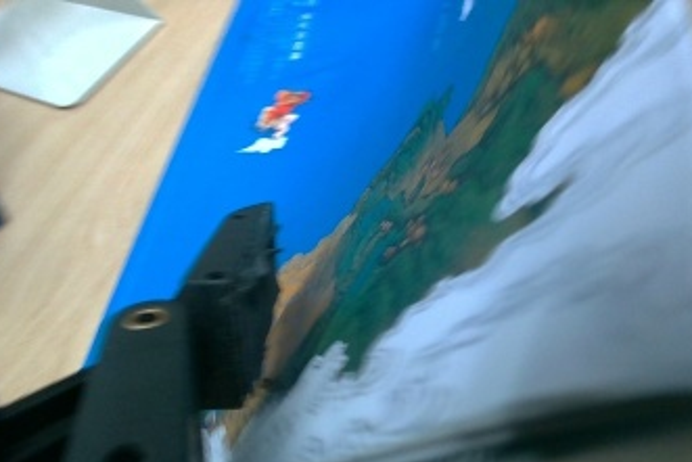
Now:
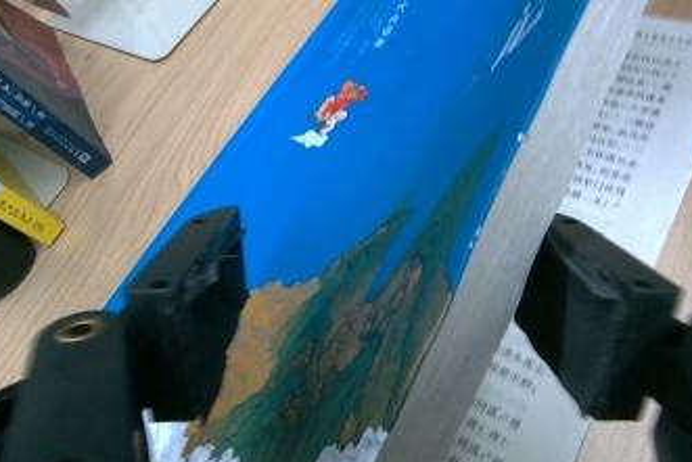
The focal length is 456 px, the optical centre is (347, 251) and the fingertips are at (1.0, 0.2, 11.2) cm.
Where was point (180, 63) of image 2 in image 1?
[95, 111]
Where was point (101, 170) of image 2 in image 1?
out of view
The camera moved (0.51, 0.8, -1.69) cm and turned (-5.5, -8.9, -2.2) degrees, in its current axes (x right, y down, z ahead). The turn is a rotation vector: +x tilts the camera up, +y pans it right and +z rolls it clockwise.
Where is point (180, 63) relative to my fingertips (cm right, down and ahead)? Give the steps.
In image 1: (95, 111)
Lens distortion: small
Corrected for the turn = (95, 111) rotated by (5.5, 8.9, 2.2) degrees = (180, 65)
Parallax in y = 65 - 63 = 2 px, too small to triangulate
Depth ≈ 27.9 cm
Right of the camera = (x - centre x) × depth / focal length = (180 - 347) × 27.9 / 456 = -10.2 cm
Down from the camera = (y - centre y) × depth / focal length = (63 - 251) × 27.9 / 456 = -11.5 cm
Offset = (right, down, depth) - fingertips = (-10.2, -11.5, 27.9) - (1.0, 0.2, 11.2) = (-11.2, -11.7, 16.7) cm
Between the fingers? no
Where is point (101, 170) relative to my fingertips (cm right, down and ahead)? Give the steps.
In image 1: out of view, so can't triangulate
Depth ≈ 25.4 cm
Right of the camera = (x - centre x) × depth / focal length = (101 - 347) × 25.4 / 456 = -13.7 cm
Down from the camera = (y - centre y) × depth / focal length = (170 - 251) × 25.4 / 456 = -4.5 cm
Offset = (right, down, depth) - fingertips = (-13.7, -4.5, 25.4) - (1.0, 0.2, 11.2) = (-14.7, -4.7, 14.2) cm
Between the fingers? no
